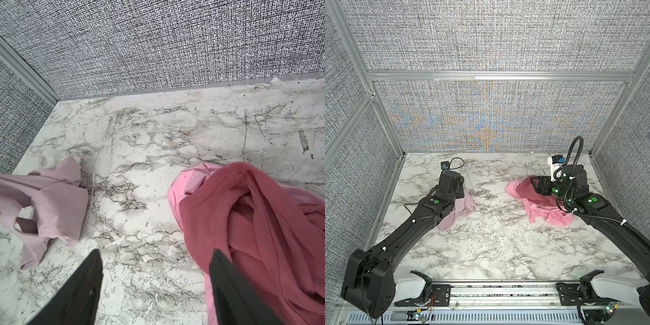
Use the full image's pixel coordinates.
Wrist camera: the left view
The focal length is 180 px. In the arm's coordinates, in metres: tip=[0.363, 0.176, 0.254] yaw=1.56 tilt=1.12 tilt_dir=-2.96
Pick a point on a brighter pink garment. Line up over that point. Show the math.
Brighter pink garment: at (188, 183)
Where the gripper would land: (213, 282)
Gap right in the picture ~ -0.011 m
Gap up in the picture ~ 0.134 m
Picture right, in the arm's axes = (cos(yaw), sin(yaw)) = (cos(1.56), sin(1.56)) = (0.011, 1.000)
Picture up, in the arm's axes = (-sin(yaw), cos(yaw)) = (-1.000, 0.011)
Move = gap right * picture right + gap up * picture up = -0.011 * (0.011, 1.000) + 0.134 * (-1.000, 0.011) = (-0.134, -0.010) m
New position = tip + move = (0.363, 0.176) + (-0.134, -0.010) = (0.229, 0.166) m
Length of the move = sqrt((-0.134)**2 + (-0.010)**2) = 0.134 m
Lined up to begin with (within 0.02 m)? 0.134 >= 0.02, so no
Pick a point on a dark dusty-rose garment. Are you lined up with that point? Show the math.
Dark dusty-rose garment: at (270, 225)
Where the gripper would land: (213, 282)
Gap right in the picture ~ 0.081 m
Gap up in the picture ~ 0.042 m
Picture right, in the arm's axes = (cos(yaw), sin(yaw)) = (cos(1.56), sin(1.56)) = (0.011, 1.000)
Picture up, in the arm's axes = (-sin(yaw), cos(yaw)) = (-1.000, 0.011)
Move = gap right * picture right + gap up * picture up = 0.081 * (0.011, 1.000) + 0.042 * (-1.000, 0.011) = (-0.041, 0.081) m
New position = tip + move = (0.363, 0.176) + (-0.041, 0.081) = (0.322, 0.257) m
Length of the move = sqrt((-0.041)**2 + 0.081**2) = 0.091 m
Lined up (within 0.02 m)? 0.091 >= 0.02, so no
